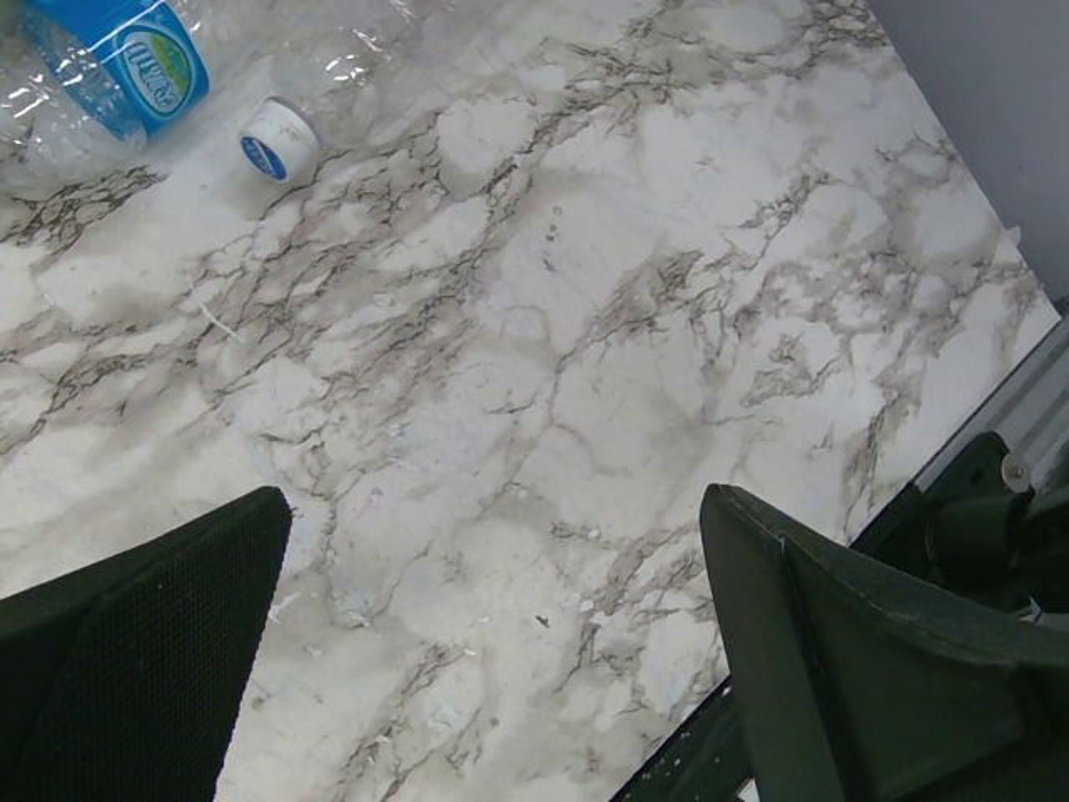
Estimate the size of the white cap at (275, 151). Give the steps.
Real size ≈ 3.2 cm
Edge pixels: (258, 169), (306, 121)
Size in pixels = √((306 - 258)² + (169 - 121)²) = 68 px
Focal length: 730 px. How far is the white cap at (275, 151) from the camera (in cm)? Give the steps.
Distance = focal length × real size / size in pixels = 730 × 3.2 / 68 = 34.4 cm
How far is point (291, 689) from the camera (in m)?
0.32
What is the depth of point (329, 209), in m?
0.37
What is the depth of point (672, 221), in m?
0.46
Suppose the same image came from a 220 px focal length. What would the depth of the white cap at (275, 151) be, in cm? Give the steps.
Distance = focal length × real size / size in pixels = 220 × 3.2 / 68 = 10.4 cm
